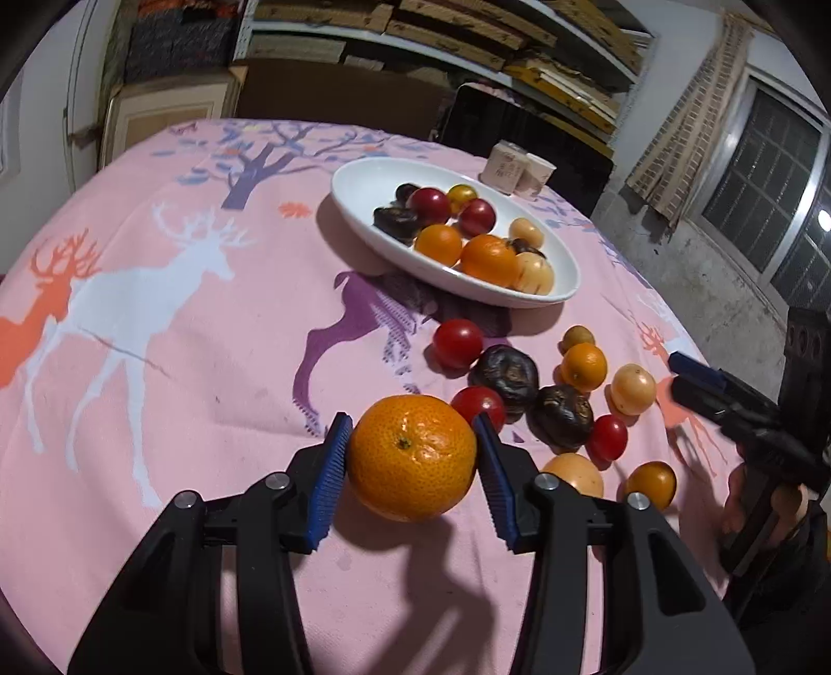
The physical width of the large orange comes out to 4.3 centimetres.
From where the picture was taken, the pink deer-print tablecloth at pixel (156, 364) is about 12.4 centimetres away.
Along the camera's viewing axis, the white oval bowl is 29.4 centimetres out.
